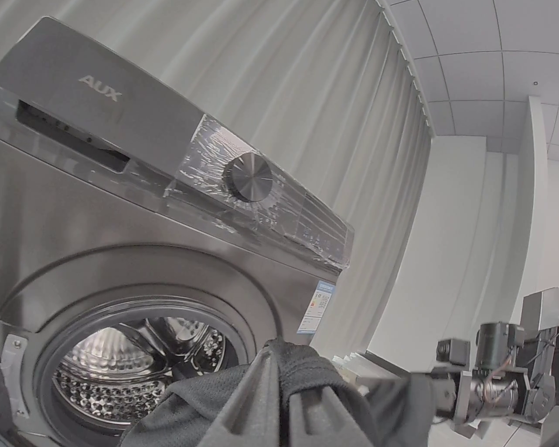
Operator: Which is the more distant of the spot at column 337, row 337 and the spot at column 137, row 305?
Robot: the spot at column 337, row 337
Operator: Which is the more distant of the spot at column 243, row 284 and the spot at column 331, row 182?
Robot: the spot at column 331, row 182
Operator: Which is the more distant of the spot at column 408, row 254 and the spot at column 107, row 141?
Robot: the spot at column 408, row 254
